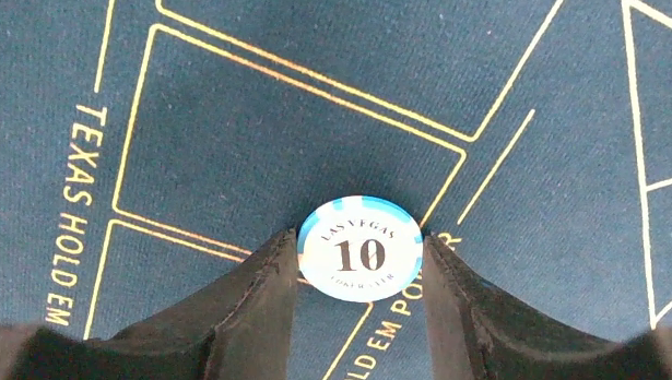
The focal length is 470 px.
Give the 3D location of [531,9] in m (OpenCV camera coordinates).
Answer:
(0.048, -0.044, 0.111)

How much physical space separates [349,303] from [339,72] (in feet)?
0.265

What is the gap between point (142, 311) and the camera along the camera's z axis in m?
0.168

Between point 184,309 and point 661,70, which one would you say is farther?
point 661,70

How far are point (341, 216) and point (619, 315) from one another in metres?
0.109

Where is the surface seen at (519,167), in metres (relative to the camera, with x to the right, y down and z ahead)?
(0.053, -0.006, 0.134)

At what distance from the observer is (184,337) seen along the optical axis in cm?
7.1

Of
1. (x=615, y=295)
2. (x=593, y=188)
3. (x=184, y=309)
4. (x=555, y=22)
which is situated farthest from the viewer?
(x=615, y=295)

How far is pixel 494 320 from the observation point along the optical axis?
0.259 ft

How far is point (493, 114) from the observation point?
0.126m

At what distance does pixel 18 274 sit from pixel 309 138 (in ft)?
0.361

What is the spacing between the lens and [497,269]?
0.153 meters

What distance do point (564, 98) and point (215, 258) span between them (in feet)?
0.376

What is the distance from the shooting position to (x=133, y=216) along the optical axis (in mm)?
147

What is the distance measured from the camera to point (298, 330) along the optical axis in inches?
6.72

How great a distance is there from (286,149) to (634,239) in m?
0.114

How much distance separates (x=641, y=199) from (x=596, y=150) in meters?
0.025

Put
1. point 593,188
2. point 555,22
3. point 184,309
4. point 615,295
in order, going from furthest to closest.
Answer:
point 615,295 > point 593,188 > point 555,22 > point 184,309

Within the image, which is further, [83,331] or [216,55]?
[83,331]

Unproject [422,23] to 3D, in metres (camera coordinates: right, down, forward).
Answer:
(0.021, -0.041, 0.114)

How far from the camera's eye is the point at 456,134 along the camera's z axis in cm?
12.9

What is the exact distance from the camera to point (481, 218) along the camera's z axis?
0.144 metres
